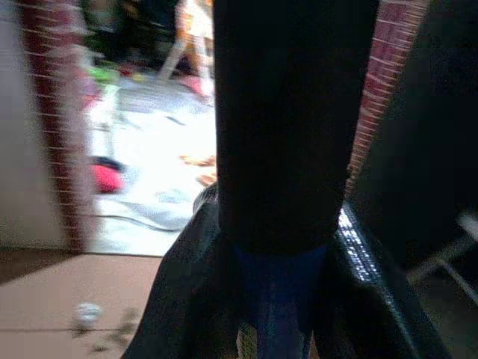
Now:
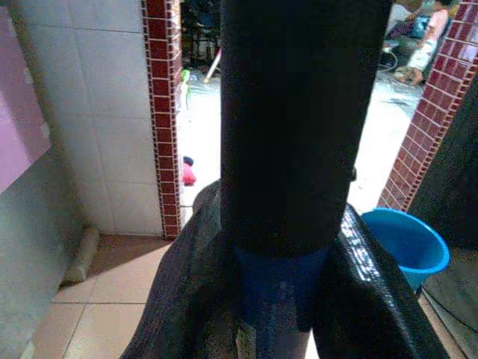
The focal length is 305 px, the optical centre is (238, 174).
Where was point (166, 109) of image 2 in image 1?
[56, 112]
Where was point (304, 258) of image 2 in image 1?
on the gripper
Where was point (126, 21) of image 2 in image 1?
out of view
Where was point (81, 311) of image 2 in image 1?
out of view
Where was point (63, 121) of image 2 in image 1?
out of view
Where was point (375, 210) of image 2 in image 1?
hidden
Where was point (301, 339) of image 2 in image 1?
on the gripper
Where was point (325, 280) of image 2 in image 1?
on the gripper
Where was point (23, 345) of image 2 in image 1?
out of view
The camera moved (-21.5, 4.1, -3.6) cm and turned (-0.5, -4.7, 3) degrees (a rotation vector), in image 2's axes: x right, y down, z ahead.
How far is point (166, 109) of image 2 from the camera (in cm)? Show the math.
Same point in image 1: (56, 112)
Lens distortion: small
Corrected for the turn = (56, 112) rotated by (0.5, 4.7, -3) degrees = (85, 121)
Parallax in x = 85 - 166 = -81 px
Pixels from centre = 85 - 238 = -153 px
Depth = (focal length * move right - pixels from centre * move ahead) / parallax = (305 * (-21.5) - (-153) * (-3.6)) / (-81) = (-6557.5 - 550.8) / (-81) = -7108.3 / (-81) = 87.8 cm
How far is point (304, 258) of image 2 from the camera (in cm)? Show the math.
Same point in image 1: it moves with the camera, so can't triangulate
Depth by eye ~ 6.0 cm
